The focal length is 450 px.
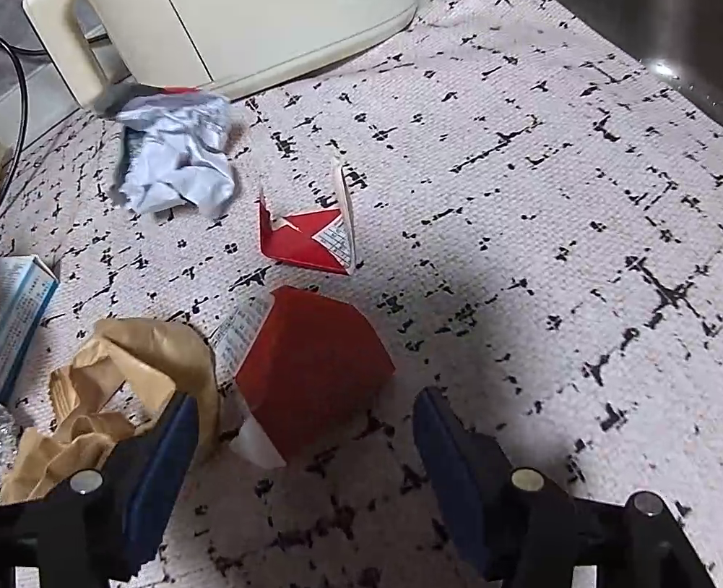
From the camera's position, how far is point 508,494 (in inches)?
3.03

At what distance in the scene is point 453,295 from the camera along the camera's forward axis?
0.155 metres

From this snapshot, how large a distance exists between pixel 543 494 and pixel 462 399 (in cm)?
6.0

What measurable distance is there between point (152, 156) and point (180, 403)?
0.127m

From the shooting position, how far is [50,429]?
15.7 cm

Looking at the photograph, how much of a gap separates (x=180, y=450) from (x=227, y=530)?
5.3 cm

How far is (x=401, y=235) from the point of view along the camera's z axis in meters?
0.173

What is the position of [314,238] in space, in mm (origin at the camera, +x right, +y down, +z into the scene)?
(-19, -22, 178)

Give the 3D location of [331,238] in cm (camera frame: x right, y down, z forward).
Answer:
(-1.2, -2.2, 17.8)

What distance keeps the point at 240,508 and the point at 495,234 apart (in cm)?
13.3

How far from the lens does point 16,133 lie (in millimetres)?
346

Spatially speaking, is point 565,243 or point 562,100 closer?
point 565,243

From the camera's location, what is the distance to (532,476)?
0.081 metres

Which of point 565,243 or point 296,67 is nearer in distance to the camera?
point 565,243

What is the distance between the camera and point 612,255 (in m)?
0.147

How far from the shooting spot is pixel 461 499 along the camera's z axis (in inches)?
3.26

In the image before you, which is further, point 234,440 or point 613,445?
point 234,440

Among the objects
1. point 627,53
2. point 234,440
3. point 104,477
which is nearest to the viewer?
point 104,477

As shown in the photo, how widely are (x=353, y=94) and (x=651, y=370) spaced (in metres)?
0.195

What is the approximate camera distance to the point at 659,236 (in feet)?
0.477

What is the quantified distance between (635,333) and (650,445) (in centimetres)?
3.8

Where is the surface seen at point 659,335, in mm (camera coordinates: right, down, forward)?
(103, 15, 128)

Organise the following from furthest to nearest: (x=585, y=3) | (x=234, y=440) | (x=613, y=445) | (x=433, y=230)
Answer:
(x=585, y=3) → (x=433, y=230) → (x=234, y=440) → (x=613, y=445)
